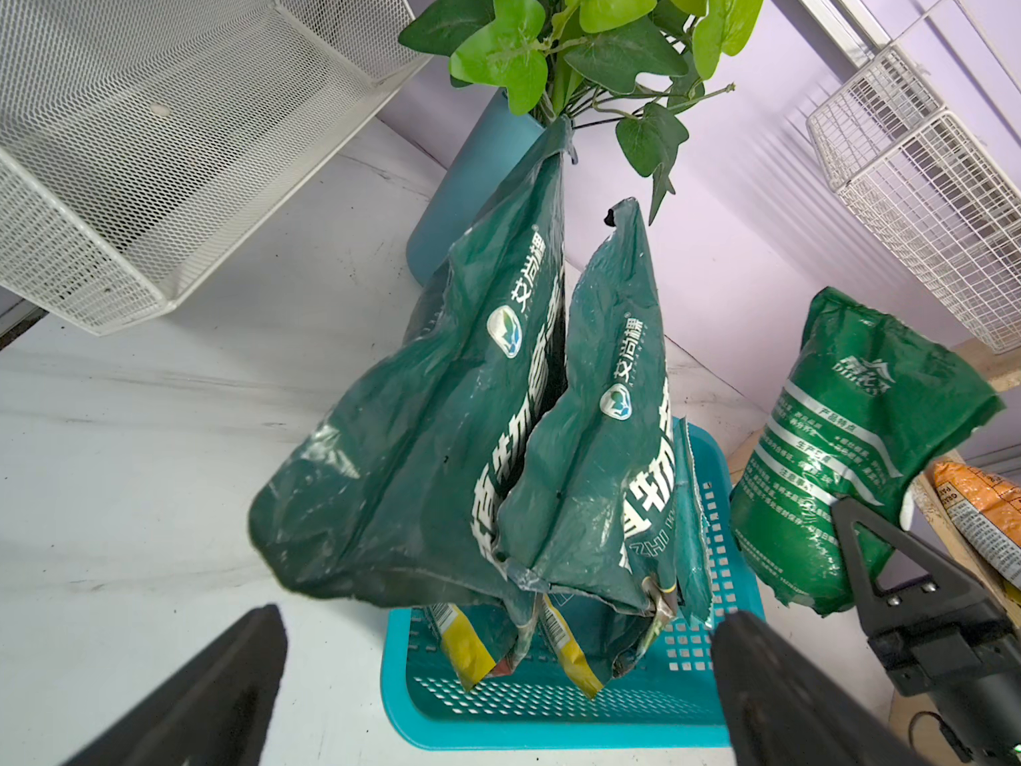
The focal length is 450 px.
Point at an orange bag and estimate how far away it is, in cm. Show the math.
Pixel: (999, 515)
Opposite edges: (975, 547), (1020, 487)
Apparent size = sqrt((1020 - 975)^2 + (547 - 487)^2) = 75 px
True size: about 6.9 cm
Distance from the camera = focal length * true size / apparent size = 450 * 6.9 / 75 = 41.4 cm
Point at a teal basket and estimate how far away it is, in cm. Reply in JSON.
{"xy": [527, 710], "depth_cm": 28.3}
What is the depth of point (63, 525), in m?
0.272
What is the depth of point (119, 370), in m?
0.322
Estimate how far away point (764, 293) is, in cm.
64.4
